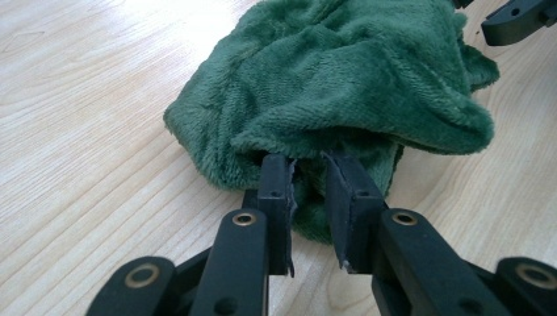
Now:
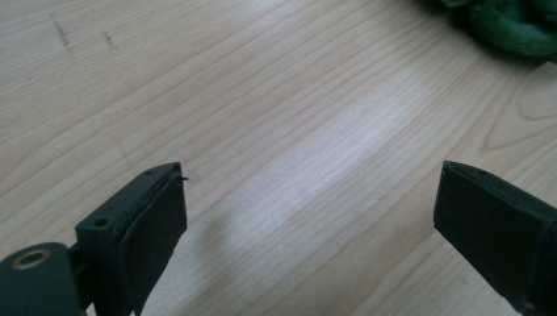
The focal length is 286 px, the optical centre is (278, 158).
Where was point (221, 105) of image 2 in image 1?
out of view
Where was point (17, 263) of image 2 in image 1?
on the gripper
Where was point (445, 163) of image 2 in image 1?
on the gripper
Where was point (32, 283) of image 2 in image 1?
on the gripper
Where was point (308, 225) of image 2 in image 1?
out of view
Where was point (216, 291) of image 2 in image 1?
out of view
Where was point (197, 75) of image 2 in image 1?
out of view
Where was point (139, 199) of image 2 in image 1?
on the gripper
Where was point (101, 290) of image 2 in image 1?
on the gripper
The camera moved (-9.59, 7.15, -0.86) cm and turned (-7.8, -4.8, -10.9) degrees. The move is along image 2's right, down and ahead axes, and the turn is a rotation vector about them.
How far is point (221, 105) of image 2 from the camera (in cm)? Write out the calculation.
Match in image 1: out of view, so can't triangulate
Depth by eye ≈ 14.2 cm
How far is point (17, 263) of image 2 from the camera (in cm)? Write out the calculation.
Match in image 1: it moves with the camera, so can't triangulate
Depth by eye ≈ 5.6 cm
